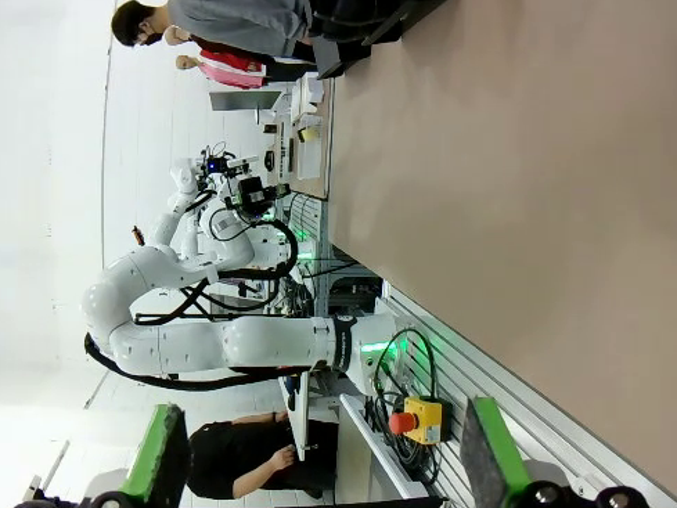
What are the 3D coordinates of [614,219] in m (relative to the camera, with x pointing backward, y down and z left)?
(-0.320, -0.026, -0.196)

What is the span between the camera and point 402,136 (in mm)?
755

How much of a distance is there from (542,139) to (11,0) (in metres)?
5.103

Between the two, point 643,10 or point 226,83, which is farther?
point 226,83

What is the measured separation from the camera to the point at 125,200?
4221 millimetres

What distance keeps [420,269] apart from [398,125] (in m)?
0.245

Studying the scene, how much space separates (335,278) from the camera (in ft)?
7.029

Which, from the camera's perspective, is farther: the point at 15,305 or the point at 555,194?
the point at 15,305

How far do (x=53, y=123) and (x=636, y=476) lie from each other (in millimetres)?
4736

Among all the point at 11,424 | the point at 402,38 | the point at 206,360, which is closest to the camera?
the point at 402,38

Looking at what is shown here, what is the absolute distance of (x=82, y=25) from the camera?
3878 millimetres

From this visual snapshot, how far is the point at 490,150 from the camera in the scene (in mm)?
499

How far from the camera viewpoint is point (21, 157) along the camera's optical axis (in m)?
3.840

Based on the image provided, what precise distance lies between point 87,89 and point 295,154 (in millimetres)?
2528

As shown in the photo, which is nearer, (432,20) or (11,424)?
(432,20)

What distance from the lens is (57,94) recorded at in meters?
3.890

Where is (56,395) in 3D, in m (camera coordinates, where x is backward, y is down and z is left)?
(-3.684, 1.194, 2.402)

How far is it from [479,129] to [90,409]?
158.22 inches

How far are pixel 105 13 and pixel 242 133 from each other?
178.4 centimetres

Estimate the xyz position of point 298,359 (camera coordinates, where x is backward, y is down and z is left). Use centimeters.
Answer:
(-106.5, 22.7, 8.6)

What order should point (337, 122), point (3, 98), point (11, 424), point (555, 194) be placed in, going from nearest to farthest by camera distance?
point (555, 194) → point (337, 122) → point (11, 424) → point (3, 98)

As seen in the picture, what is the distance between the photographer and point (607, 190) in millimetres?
328

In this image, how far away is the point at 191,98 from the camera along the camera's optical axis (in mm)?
4339
